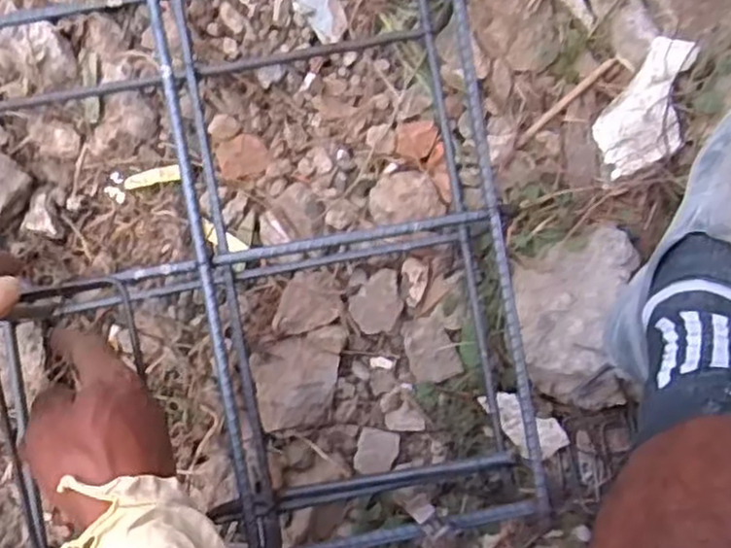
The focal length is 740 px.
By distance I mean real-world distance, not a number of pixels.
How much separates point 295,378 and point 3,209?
28.5 centimetres

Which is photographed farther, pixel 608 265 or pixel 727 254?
pixel 608 265

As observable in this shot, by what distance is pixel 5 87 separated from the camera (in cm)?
66.2

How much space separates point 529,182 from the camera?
645 mm

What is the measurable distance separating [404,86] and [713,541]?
0.474 metres

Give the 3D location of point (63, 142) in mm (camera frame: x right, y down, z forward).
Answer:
(-262, -114, 642)

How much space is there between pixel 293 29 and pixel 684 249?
0.374 metres

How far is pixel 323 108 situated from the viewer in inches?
26.08

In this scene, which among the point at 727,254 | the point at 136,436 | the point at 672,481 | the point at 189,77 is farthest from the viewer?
the point at 189,77

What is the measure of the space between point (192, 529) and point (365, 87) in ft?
1.421

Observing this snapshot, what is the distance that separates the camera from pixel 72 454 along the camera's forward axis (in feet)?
1.202

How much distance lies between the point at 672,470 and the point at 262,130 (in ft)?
1.461

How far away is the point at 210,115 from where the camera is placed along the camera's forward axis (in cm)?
66.0

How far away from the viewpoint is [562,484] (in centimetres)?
67.3

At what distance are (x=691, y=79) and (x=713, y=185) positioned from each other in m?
0.137

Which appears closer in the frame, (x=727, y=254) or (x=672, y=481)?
(x=672, y=481)

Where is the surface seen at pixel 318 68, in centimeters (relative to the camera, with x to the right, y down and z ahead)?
(-4.2, -18.4, 66.1)

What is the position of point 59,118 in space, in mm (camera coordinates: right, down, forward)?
(-268, -137, 647)

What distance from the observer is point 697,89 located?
0.643 meters

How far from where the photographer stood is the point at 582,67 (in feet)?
2.163

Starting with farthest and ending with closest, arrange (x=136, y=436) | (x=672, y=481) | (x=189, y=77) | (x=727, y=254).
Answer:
(x=189, y=77), (x=727, y=254), (x=136, y=436), (x=672, y=481)

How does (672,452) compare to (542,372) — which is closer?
(672,452)

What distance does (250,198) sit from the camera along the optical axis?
662mm
